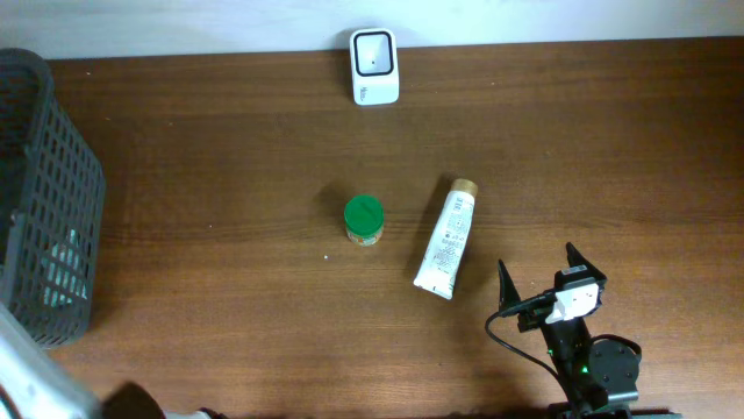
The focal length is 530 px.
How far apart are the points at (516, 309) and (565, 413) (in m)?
0.138
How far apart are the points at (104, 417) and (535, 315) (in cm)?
51.3
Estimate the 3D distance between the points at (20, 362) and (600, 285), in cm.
66.3
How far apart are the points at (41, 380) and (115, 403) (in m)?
0.058
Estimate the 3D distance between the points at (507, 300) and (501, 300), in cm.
5.3
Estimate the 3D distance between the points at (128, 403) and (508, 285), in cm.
48.4
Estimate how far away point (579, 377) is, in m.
0.631
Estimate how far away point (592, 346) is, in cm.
60.6
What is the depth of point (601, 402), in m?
0.598
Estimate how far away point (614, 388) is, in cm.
58.4
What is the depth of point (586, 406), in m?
0.624
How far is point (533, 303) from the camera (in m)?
0.701
